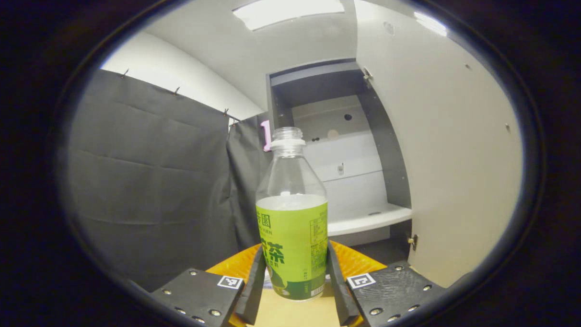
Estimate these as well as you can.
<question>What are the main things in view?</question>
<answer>A bottle, gripper jaws, a dark curtain, an open cabinet and a ceiling light</answer>
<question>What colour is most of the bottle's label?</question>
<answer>Bright yellowish green</answer>
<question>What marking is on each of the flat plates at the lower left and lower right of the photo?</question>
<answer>Each plate has a small square black-and-white tag on it.</answer>
<question>I want the one farther from the camera, the spot at (x=236, y=135) or the cabinet located at (x=340, y=156). Tell me briefly.</question>
<answer>The spot at (x=236, y=135) lies farther out.</answer>
<question>how far is it the bottle located at (x=292, y=228) to the cabinet located at (x=340, y=156)
Tell me briefly.</question>
<answer>Close to 60.0 cm.</answer>
<question>Out of the bottle located at (x=292, y=228) and the spot at (x=412, y=119), which one is the farther away? Tell me briefly.</question>
<answer>That would be the spot at (x=412, y=119).</answer>
